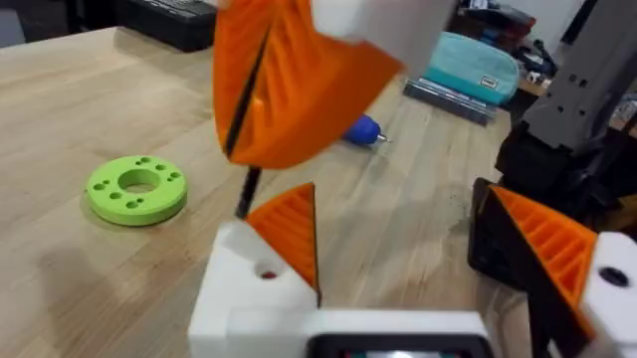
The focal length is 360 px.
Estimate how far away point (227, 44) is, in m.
0.125
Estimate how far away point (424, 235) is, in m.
0.436
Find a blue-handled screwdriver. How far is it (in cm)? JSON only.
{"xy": [363, 134], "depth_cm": 53.8}
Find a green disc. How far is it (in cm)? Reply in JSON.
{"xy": [135, 187], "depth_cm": 37.4}
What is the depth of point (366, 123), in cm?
53.7
